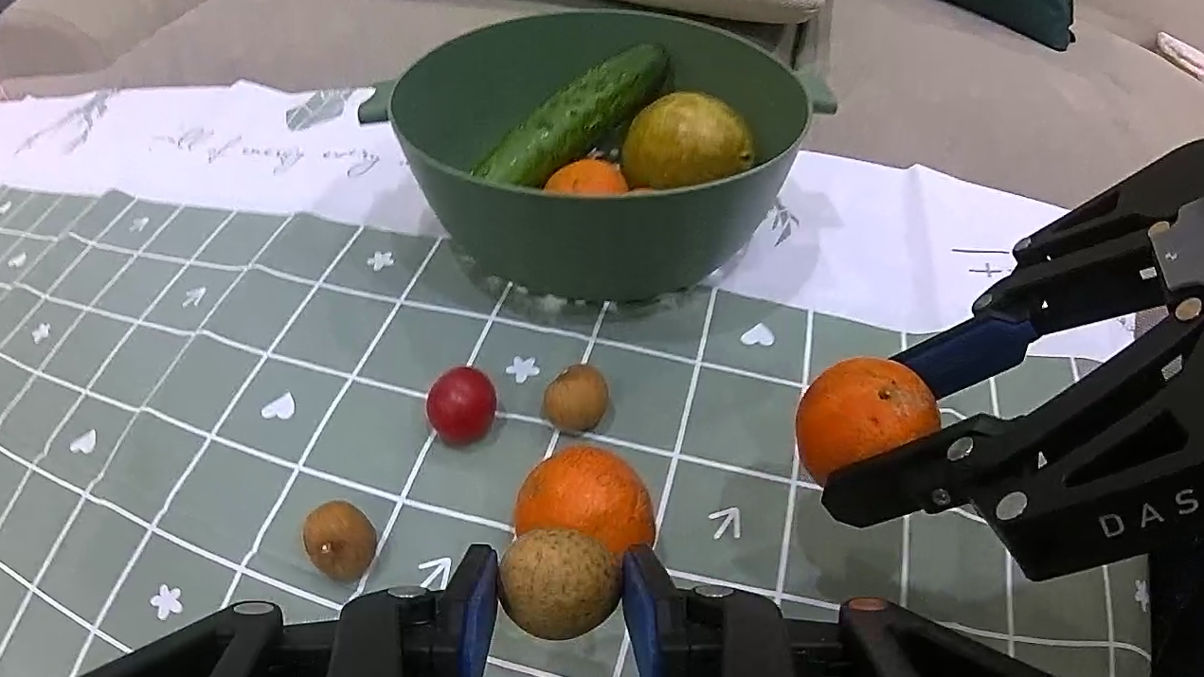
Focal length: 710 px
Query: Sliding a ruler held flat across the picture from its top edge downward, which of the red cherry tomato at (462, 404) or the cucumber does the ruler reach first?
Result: the cucumber
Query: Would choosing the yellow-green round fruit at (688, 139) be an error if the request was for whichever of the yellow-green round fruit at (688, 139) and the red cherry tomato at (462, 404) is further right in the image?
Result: no
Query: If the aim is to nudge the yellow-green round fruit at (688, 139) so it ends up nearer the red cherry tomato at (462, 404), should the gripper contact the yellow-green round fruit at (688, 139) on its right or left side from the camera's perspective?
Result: right
